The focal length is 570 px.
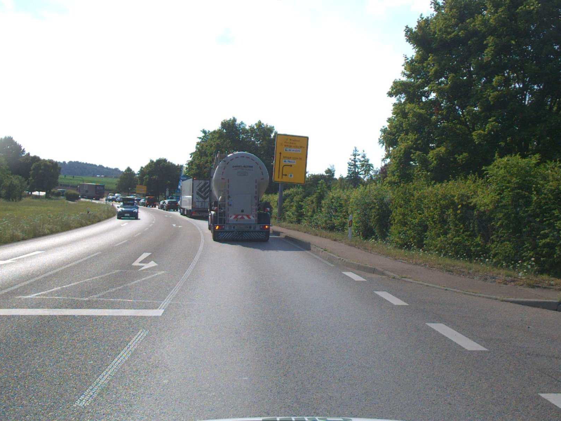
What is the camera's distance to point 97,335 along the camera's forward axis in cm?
674

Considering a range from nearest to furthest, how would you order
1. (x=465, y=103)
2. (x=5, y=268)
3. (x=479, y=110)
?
(x=5, y=268)
(x=479, y=110)
(x=465, y=103)

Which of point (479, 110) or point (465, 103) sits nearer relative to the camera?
point (479, 110)

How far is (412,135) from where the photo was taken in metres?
22.9

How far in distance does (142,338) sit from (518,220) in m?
10.1

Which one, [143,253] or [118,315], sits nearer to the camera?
[118,315]

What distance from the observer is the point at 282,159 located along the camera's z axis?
141 feet

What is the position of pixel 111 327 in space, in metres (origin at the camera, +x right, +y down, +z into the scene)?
(-2.14, 1.41, 7.15)

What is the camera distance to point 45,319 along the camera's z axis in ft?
24.9

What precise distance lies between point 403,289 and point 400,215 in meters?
8.66

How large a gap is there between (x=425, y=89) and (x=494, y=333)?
18.9m

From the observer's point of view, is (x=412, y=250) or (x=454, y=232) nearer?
(x=454, y=232)

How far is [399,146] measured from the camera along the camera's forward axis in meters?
24.3

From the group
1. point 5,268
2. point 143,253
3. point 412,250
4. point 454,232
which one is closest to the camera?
point 5,268

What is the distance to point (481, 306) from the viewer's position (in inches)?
375

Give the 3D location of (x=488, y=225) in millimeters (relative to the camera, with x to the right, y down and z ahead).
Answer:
(5522, 365, 15080)

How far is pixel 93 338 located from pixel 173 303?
8.25 ft

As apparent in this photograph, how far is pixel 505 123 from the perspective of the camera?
18019 mm

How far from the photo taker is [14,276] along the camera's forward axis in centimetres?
1215

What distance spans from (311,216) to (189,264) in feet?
69.0

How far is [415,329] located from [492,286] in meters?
4.70

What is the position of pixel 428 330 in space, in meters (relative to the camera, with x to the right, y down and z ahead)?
(1.92, 1.49, 7.37)

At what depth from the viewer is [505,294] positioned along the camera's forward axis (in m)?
10.5
